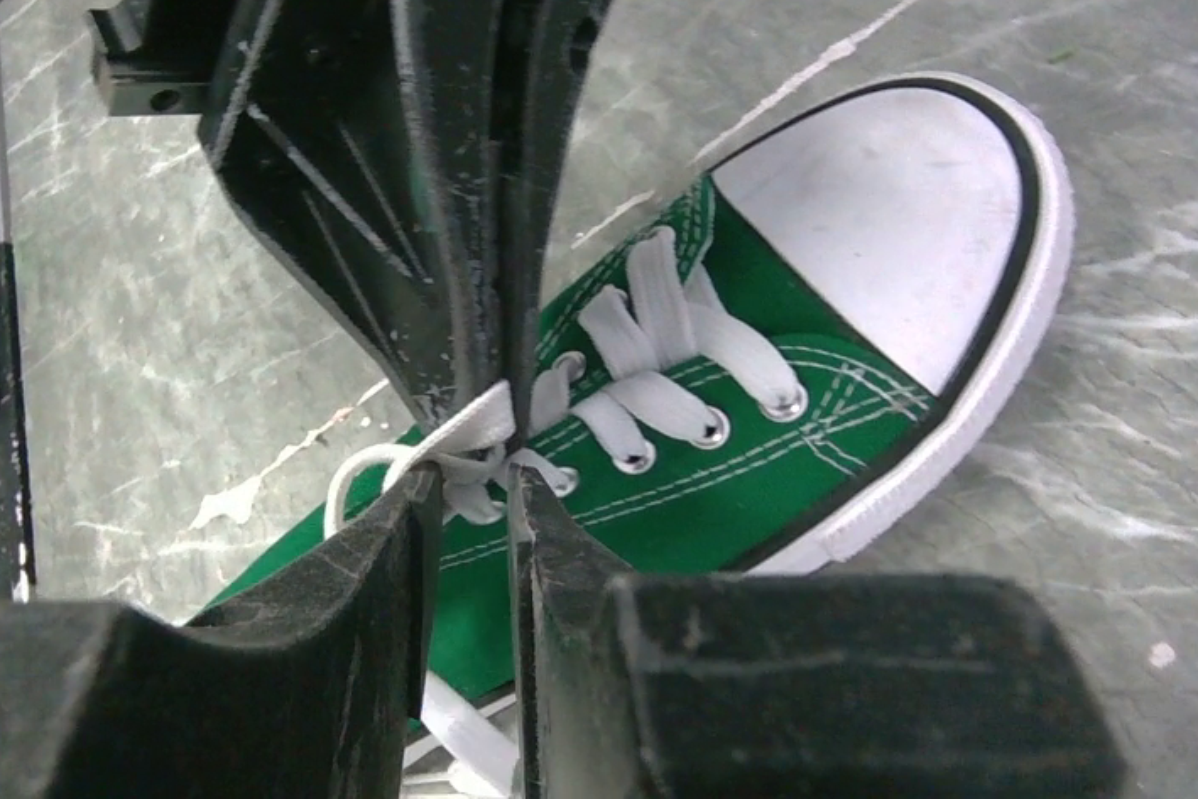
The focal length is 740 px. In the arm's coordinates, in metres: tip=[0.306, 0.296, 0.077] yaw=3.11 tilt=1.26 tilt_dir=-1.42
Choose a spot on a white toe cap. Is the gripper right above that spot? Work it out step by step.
White toe cap: at (879, 190)
Going straight down, the gripper lands at: (599, 528)
Error right in the image ≈ 0.082 m
Error up in the image ≈ 0.057 m
Image right, in the arm's axes = (cos(yaw), sin(yaw)) = (cos(3.11), sin(3.11)) = (-1.000, 0.032)
Image up, in the arm's axes = (-sin(yaw), cos(yaw)) = (-0.032, -1.000)
Move = error right × image right + error up × image up = 0.082 × (-1.000, 0.032) + 0.057 × (-0.032, -1.000) = (-0.084, -0.054) m
New position = tip + move = (0.306, 0.296) + (-0.084, -0.054) = (0.222, 0.242) m
Distance to move = √((-0.084)² + (-0.054)²) = 0.100 m
Lined up (within 0.02 m)? 0.100 ≥ 0.02, so no
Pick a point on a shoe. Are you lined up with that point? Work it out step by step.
Shoe: at (789, 347)
Going straight down, the gripper lands at: (599, 528)
Error right in the image ≈ 0.061 m
Error up in the image ≈ 0.027 m
Image right, in the arm's axes = (cos(yaw), sin(yaw)) = (cos(3.11), sin(3.11)) = (-1.000, 0.032)
Image up, in the arm's axes = (-sin(yaw), cos(yaw)) = (-0.032, -1.000)
Move = error right × image right + error up × image up = 0.061 × (-1.000, 0.032) + 0.027 × (-0.032, -1.000) = (-0.062, -0.025) m
New position = tip + move = (0.306, 0.296) + (-0.062, -0.025) = (0.244, 0.271) m
Distance to move = √((-0.062)² + (-0.025)²) = 0.067 m
Lined up (within 0.02 m)? 0.067 ≥ 0.02, so no
